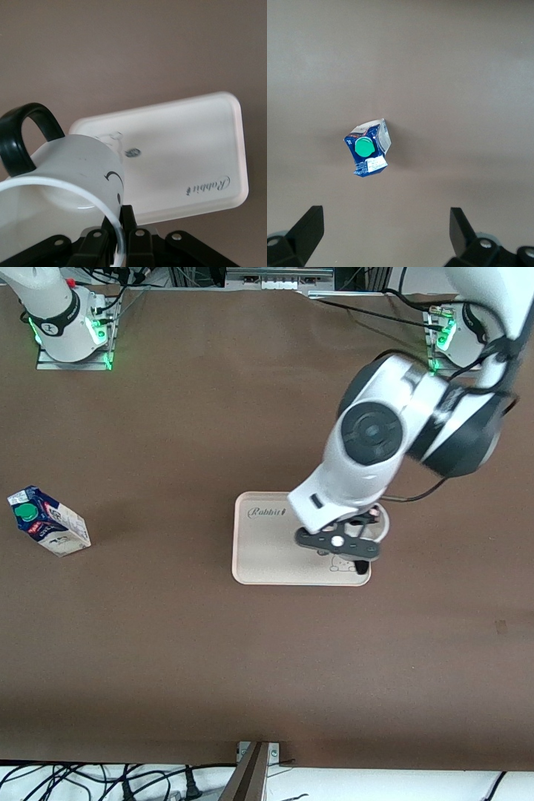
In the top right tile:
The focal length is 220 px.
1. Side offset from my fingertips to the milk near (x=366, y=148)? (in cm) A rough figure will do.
left: 5 cm
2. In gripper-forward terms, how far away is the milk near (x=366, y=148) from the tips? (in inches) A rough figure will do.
8 in
